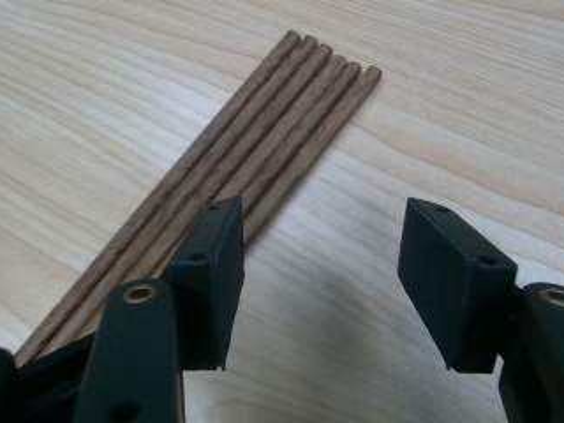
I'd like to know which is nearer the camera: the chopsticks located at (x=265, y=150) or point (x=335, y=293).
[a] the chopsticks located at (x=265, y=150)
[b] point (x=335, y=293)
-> [b] point (x=335, y=293)
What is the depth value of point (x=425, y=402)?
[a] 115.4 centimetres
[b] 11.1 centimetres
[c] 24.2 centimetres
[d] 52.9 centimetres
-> [b] 11.1 centimetres
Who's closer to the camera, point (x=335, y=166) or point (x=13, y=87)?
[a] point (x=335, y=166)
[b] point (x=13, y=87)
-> [a] point (x=335, y=166)
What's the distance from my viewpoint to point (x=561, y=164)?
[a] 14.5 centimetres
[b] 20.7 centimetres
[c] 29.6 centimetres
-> [a] 14.5 centimetres
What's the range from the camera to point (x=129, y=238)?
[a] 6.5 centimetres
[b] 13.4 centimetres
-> [b] 13.4 centimetres
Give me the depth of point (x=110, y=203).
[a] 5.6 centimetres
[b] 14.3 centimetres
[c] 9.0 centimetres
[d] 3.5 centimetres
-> [b] 14.3 centimetres
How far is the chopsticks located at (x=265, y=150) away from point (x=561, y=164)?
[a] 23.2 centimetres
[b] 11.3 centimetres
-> [b] 11.3 centimetres
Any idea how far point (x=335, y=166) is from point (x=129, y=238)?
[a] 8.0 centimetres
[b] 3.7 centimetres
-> [a] 8.0 centimetres
